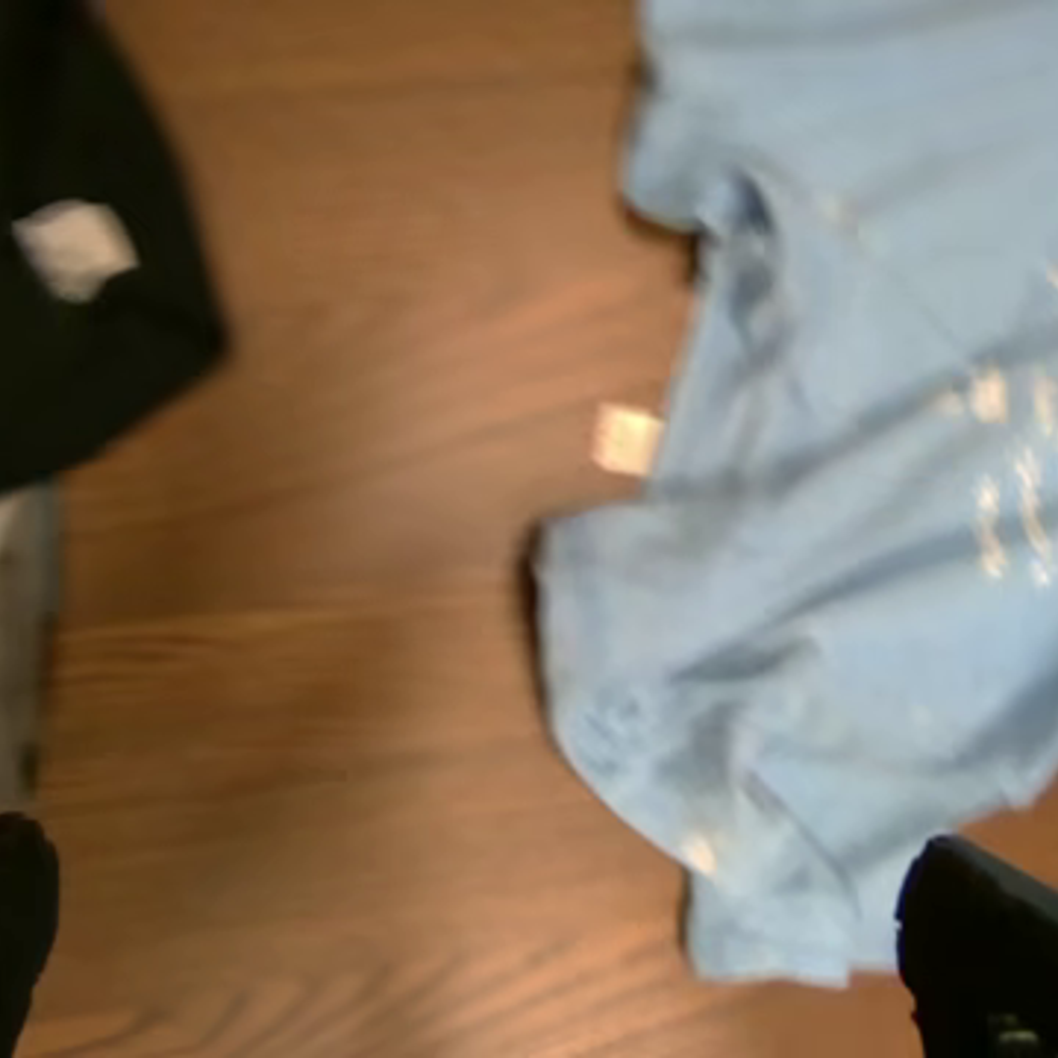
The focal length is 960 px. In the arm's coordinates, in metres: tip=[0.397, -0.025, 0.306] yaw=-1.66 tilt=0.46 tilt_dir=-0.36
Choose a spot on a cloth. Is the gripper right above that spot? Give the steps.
Cloth: at (1021, 518)
Going straight down, the gripper lands at: (389, 598)
Offset right in the image ≈ 0.293 m
Offset up in the image ≈ 0.036 m
Image right, in the arm's axes = (cos(yaw), sin(yaw)) = (cos(-1.66), sin(-1.66)) = (-0.089, -0.996)
Image up, in the arm's axes = (-sin(yaw), cos(yaw)) = (0.996, -0.089)
Move = offset right × image right + offset up × image up = 0.293 × (-0.089, -0.996) + 0.036 × (0.996, -0.089) = (0.010, -0.295) m
Target = tip + move = (0.397, -0.025) + (0.010, -0.295) = (0.407, -0.320) m
Distance to move = √(0.010² + (-0.295)²) = 0.295 m
Lined up (within 0.02 m)? 0.295 ≥ 0.02, so no
